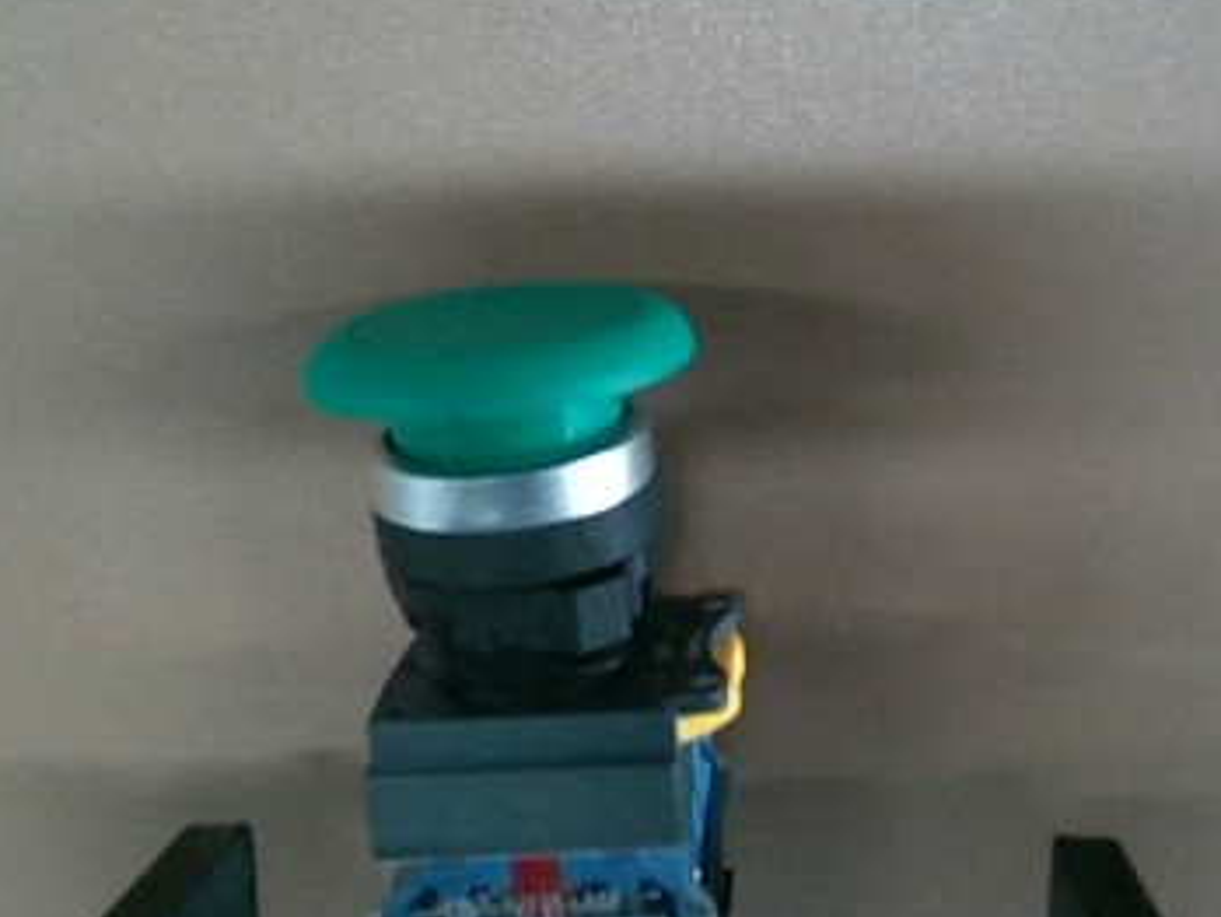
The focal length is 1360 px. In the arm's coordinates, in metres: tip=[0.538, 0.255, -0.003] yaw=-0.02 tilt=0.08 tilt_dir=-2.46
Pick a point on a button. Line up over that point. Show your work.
Button: at (516, 691)
Where the gripper would land: (664, 869)
Offset right in the image ≈ -0.012 m
Offset up in the image ≈ 0.031 m
Image right, in the arm's axes = (cos(yaw), sin(yaw)) = (cos(-0.02), sin(-0.02)) = (1.000, -0.020)
Image up, in the arm's axes = (-sin(yaw), cos(yaw)) = (0.020, 1.000)
Move = offset right × image right + offset up × image up = -0.012 × (1.000, -0.020) + 0.031 × (0.020, 1.000) = (-0.011, 0.031) m
Target = tip + move = (0.538, 0.255) + (-0.011, 0.031) = (0.527, 0.286) m
Distance to move = √((-0.011)² + 0.031²) = 0.033 m
Lined up to begin with (within 0.02 m)? 0.033 ≥ 0.02, so no
